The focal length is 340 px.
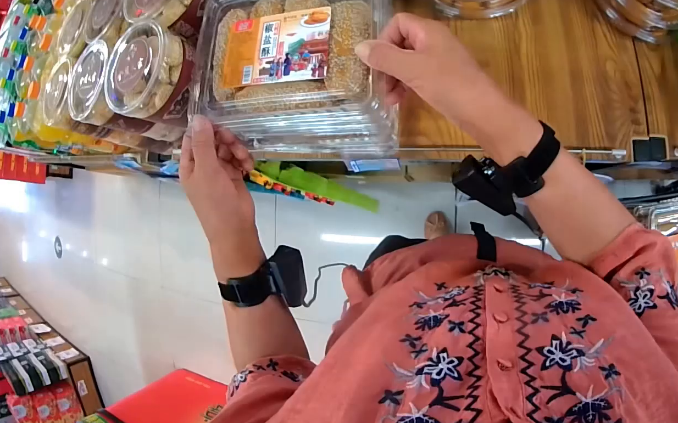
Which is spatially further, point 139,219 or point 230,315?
point 139,219

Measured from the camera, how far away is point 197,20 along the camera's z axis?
0.360 m

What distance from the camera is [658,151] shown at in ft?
1.328

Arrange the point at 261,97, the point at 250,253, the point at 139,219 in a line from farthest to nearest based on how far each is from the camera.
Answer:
the point at 139,219 > the point at 250,253 > the point at 261,97

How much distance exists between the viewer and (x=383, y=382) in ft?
0.657

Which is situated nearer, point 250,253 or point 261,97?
point 261,97

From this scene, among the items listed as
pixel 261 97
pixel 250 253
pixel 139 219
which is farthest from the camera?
pixel 139 219

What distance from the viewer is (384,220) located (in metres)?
1.354

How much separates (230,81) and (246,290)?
0.737 feet

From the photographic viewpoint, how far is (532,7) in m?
0.455

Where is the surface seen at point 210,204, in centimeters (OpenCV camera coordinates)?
(-13.4, -0.4, 33.4)

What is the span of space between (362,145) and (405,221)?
0.880 m

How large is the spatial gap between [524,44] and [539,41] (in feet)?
0.100

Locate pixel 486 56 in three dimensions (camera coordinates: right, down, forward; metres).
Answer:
(0.247, -0.262, 0.491)

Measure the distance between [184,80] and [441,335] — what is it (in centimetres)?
36.1

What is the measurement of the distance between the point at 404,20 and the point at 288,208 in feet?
4.225

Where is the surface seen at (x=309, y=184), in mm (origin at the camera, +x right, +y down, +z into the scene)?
(-70, -64, 804)

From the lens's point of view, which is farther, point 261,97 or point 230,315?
point 230,315

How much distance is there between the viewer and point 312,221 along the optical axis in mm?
1501

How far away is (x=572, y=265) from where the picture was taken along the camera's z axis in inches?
10.37

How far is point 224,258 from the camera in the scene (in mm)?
351

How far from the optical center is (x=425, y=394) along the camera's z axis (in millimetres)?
180

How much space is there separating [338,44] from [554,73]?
1.331ft
